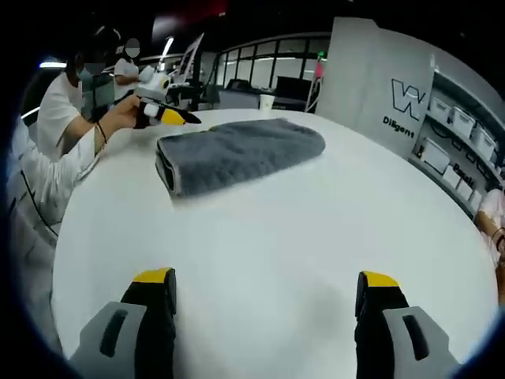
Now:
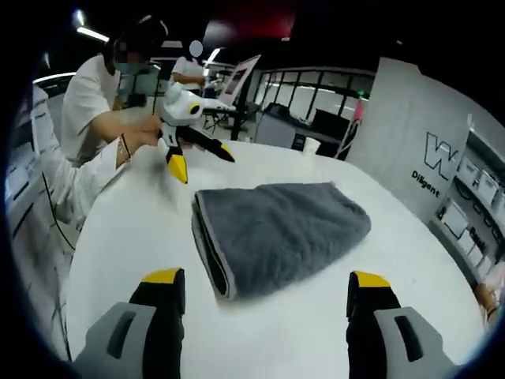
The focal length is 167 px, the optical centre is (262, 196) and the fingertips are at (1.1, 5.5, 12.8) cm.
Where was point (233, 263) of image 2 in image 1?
[185, 170]
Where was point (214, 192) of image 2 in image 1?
[172, 137]
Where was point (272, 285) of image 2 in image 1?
[221, 182]
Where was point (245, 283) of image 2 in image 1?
[196, 183]
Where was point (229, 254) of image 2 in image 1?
[181, 165]
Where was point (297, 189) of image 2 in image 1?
[246, 124]
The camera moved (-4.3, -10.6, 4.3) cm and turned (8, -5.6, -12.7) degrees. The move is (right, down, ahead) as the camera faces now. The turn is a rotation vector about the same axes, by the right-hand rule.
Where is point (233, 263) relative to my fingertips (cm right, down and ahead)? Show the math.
Match in image 1: (185, 170)
Lens distortion: too large to triangulate
Estimated depth ≈ 18.3 cm
Right of the camera ≈ -3.4 cm
Down from the camera ≈ 7.8 cm
From the fingertips = (right, down, depth) - fingertips = (-3.4, 7.8, 18.3) - (1.1, 5.5, 12.8) = (-4.5, 2.3, 5.5) cm
Between the fingers? no
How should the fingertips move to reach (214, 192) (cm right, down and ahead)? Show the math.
Match in image 1: (172, 137)
Lens distortion: too large to triangulate
Estimated depth ≈ 28.5 cm
Right of the camera ≈ -8.4 cm
Down from the camera ≈ -0.7 cm
From the fingertips = (right, down, depth) - fingertips = (-8.4, -0.7, 28.5) - (1.1, 5.5, 12.8) = (-9.5, -6.2, 15.7) cm
Between the fingers? no
